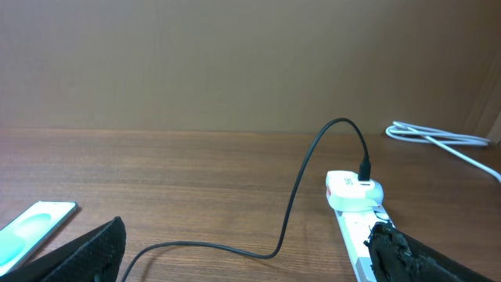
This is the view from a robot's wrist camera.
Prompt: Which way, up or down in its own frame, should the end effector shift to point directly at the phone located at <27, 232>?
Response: down

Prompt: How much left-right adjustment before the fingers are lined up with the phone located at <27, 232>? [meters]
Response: 0.290 metres to the left

